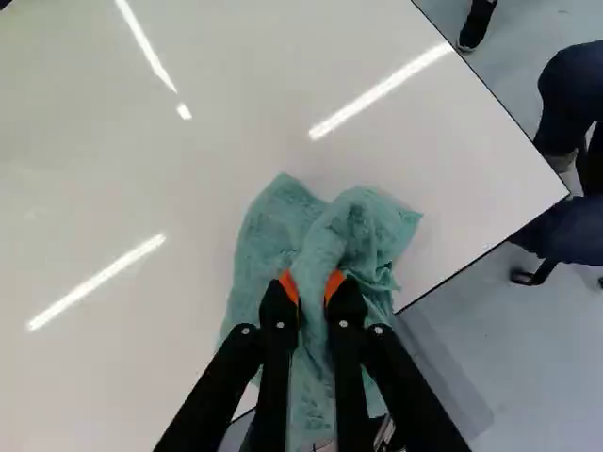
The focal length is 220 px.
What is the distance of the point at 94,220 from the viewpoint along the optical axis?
0.767ft

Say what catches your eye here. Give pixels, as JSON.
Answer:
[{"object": "crumpled green cloth towel", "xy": [360, 231]}]

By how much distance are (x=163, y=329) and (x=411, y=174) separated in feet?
0.929

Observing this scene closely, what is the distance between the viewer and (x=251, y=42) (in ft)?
0.776

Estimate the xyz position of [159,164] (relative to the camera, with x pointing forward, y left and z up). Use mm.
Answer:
(233, 155, 72)

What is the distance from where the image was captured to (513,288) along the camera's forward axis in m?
0.922

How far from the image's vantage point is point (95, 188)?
237 mm

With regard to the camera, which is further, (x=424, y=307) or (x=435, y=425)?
(x=424, y=307)

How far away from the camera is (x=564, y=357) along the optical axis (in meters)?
0.887

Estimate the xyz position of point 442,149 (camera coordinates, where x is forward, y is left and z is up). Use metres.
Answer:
(0.214, -0.127, 0.081)

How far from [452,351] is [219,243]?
43.09 inches

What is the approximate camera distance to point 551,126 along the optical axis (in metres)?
0.653

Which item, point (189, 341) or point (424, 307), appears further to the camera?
point (424, 307)

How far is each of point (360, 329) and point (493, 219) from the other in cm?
17.6

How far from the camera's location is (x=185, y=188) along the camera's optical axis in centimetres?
22.9

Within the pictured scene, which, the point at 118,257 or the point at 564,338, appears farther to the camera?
the point at 564,338

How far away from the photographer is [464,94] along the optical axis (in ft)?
0.710

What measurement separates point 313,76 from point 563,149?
3.300 ft
